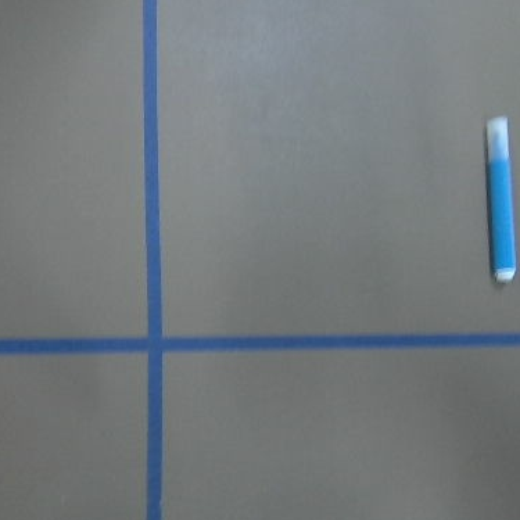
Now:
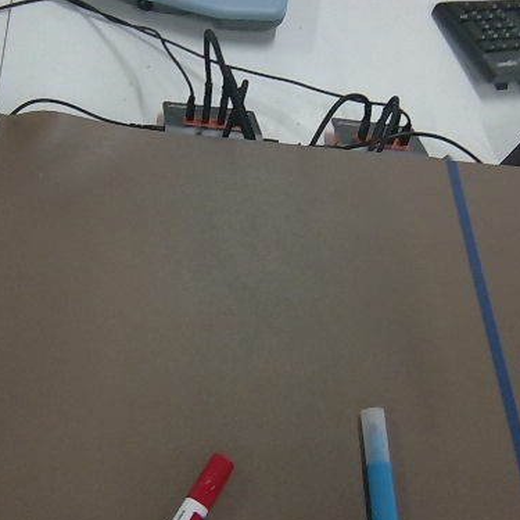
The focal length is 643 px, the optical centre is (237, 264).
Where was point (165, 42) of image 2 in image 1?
out of view
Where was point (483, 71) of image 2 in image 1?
out of view
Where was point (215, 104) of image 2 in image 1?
out of view
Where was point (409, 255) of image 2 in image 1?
out of view
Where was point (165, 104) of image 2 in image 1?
out of view
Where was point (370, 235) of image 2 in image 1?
out of view
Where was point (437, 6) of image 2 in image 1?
out of view
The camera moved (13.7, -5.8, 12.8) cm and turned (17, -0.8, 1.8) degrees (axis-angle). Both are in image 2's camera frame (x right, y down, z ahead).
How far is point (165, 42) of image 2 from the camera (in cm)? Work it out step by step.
Match in image 1: out of view, so can't triangulate
Depth by eye ≈ 69.0 cm
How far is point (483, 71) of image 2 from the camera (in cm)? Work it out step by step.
Match in image 1: out of view, so can't triangulate
Depth by eye ≈ 75.7 cm
